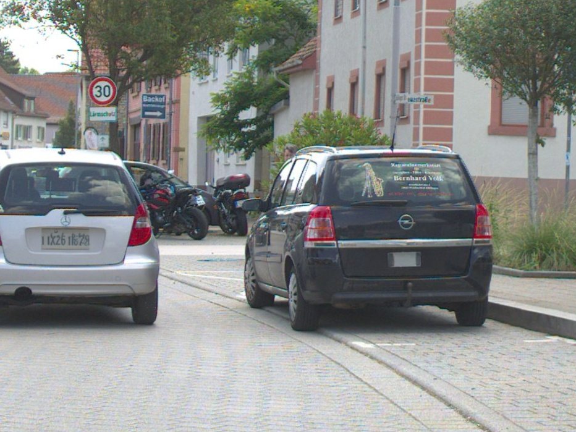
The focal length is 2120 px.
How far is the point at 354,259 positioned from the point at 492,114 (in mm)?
24671

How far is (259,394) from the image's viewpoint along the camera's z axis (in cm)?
1378

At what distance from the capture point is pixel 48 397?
1359 centimetres

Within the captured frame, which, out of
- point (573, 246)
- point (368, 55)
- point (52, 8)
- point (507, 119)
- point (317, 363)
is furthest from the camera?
point (368, 55)

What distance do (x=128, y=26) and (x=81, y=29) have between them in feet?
8.13

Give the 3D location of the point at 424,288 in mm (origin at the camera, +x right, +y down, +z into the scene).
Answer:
(1160, 611, 17927)

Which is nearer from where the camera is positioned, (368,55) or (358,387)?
(358,387)

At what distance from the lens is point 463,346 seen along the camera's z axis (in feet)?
55.1

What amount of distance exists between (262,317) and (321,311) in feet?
5.36

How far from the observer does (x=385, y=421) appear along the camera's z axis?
12.3m

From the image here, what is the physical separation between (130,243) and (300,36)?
4456 centimetres

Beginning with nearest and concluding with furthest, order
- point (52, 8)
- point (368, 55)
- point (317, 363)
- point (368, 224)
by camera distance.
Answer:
point (317, 363)
point (368, 224)
point (52, 8)
point (368, 55)

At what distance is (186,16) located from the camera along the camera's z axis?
139 feet

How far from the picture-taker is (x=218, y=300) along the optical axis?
22.6m

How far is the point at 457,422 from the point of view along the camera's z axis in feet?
39.9

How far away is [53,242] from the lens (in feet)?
59.6

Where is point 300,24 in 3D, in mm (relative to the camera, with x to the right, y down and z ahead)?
(378, -5614, 62411)

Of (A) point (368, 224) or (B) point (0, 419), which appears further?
(A) point (368, 224)

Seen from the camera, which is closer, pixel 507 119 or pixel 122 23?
pixel 507 119

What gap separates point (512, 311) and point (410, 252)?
182 centimetres

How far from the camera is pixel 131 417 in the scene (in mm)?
12421

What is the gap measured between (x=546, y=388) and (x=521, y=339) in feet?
12.4

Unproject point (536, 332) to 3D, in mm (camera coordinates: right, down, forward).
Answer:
(2133, 989, 18160)
